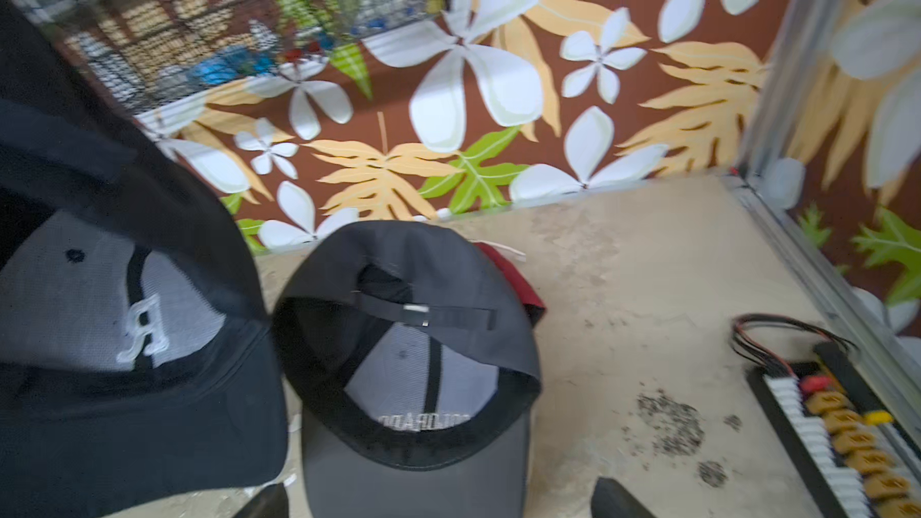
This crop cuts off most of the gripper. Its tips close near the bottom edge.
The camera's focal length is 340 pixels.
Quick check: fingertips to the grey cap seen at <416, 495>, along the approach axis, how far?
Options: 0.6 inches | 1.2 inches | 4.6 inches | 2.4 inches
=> 4.6 inches
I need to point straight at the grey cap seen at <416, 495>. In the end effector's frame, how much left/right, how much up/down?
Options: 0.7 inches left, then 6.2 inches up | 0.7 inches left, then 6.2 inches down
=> 0.7 inches left, then 6.2 inches down
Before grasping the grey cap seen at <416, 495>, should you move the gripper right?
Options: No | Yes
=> No
